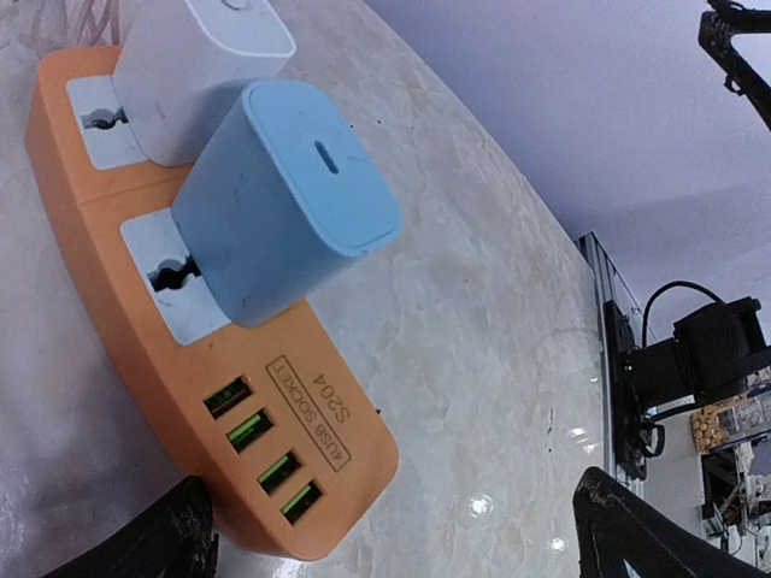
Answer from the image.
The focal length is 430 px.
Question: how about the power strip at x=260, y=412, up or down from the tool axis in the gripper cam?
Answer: up

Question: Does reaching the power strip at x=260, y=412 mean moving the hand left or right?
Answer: left

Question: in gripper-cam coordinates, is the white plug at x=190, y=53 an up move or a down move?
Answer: up

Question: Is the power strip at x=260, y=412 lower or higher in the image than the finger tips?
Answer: higher

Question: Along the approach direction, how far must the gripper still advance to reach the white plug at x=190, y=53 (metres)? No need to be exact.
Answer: 0.03m

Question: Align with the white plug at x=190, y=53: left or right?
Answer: left

